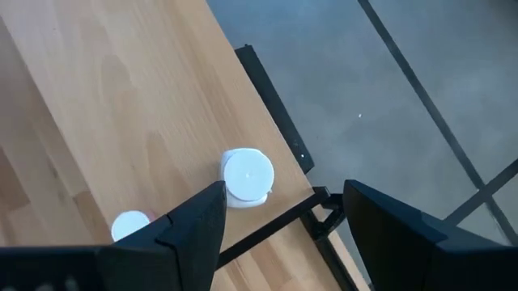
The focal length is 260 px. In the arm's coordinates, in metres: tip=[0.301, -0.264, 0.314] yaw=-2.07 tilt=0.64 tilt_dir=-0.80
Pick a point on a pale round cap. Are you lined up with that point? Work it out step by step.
Pale round cap: pixel (248, 166)
Going straight down, the gripper lands at: (252, 200)
Gap right in the picture ~ -0.004 m
Gap up in the picture ~ 0.024 m
Picture right, in the arm's axes = (cos(yaw), sin(yaw)) = (cos(-2.07), sin(-2.07)) = (-0.479, -0.878)
Picture up, in the arm's axes = (-sin(yaw), cos(yaw)) = (0.878, -0.479)
Move = gap right * picture right + gap up * picture up = -0.004 * (-0.479, -0.878) + 0.024 * (0.878, -0.479) = (0.023, -0.008) m
New position = tip + move = (0.301, -0.264) + (0.023, -0.008) = (0.324, -0.272) m
Length of the move = sqrt(0.023**2 + (-0.008)**2) = 0.024 m
Lined up (within 0.02 m)? 0.024 >= 0.02, so no
